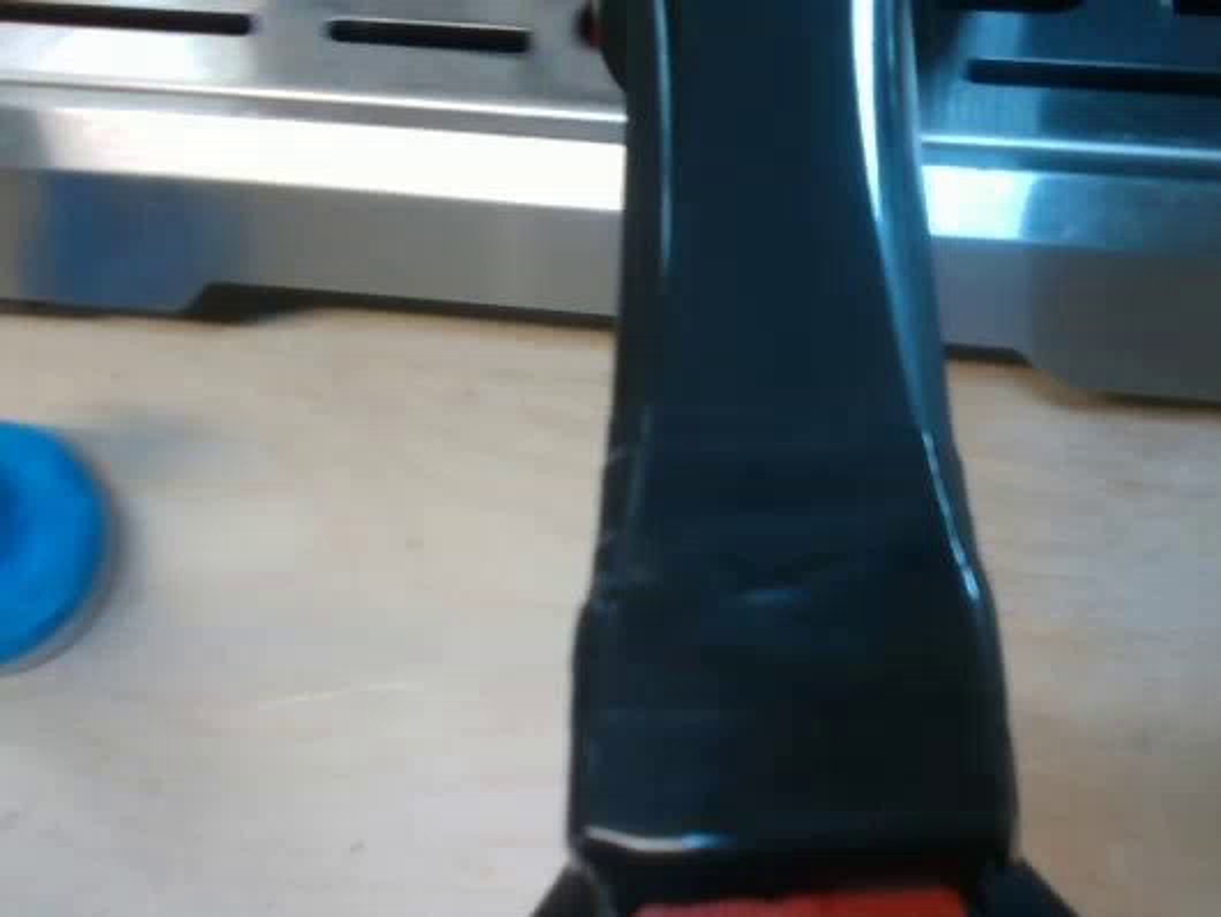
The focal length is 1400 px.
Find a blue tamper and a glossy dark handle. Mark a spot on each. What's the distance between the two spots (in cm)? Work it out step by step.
Blue tamper: at (35, 542), depth ~ 26.3 cm
Glossy dark handle: at (784, 461), depth ~ 8.8 cm
Offset across the image ~ 13.5 cm
Depth offset = 26.3 - 8.8 = 17.5 cm
Distance = sqrt(offset across the image**2 + depth offset**2) = sqrt(13.5**2 + 17.5**2) = 22.1 cm
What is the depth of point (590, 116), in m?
0.241
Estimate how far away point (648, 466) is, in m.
0.089
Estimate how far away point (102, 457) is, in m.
0.288
